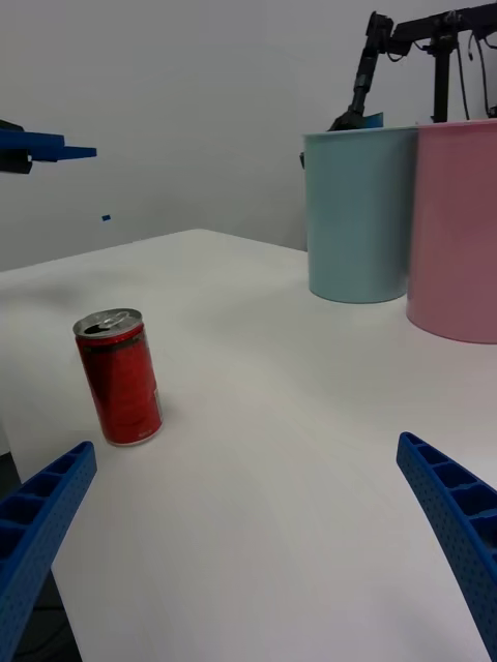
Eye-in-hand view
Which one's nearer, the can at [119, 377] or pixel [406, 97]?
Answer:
Should be the can at [119, 377].
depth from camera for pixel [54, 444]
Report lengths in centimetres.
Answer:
Roughly 34.5 centimetres from the viewpoint.
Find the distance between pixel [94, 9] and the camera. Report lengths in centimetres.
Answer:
The depth is 127.2 centimetres.
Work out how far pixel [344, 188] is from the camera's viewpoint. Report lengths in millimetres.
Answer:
Estimated at 506 millimetres.
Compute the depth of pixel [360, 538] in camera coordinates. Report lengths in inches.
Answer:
The camera is 9.5 inches from pixel [360, 538].
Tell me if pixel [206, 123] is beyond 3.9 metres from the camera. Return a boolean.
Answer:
false
